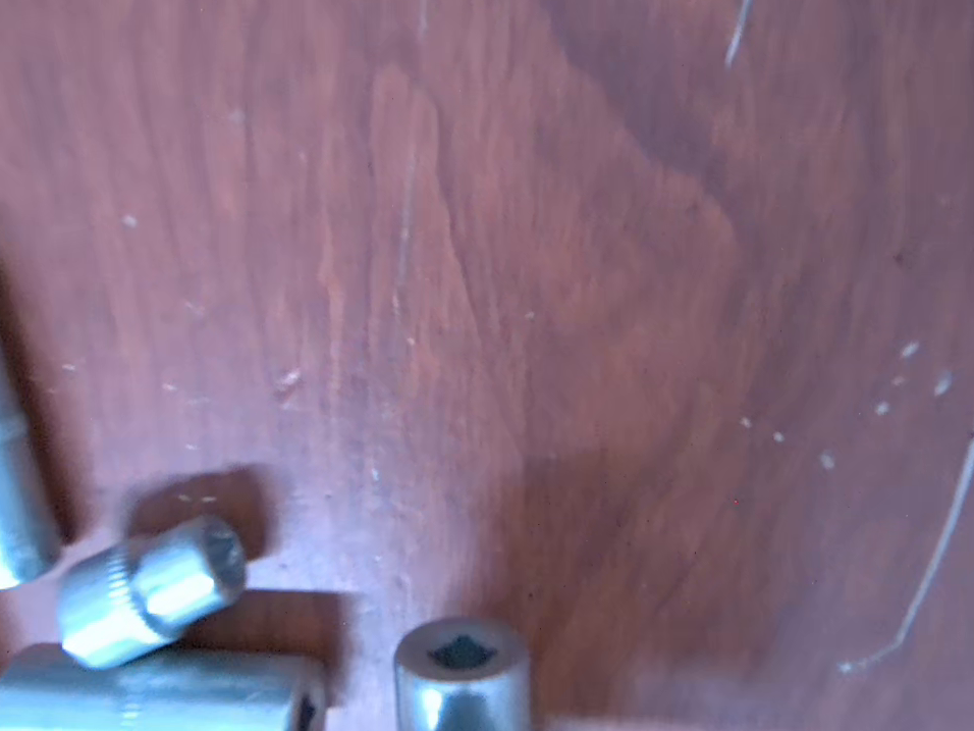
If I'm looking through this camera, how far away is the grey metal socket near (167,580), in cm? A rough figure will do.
Approximately 9 centimetres
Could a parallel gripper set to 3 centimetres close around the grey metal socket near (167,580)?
Yes
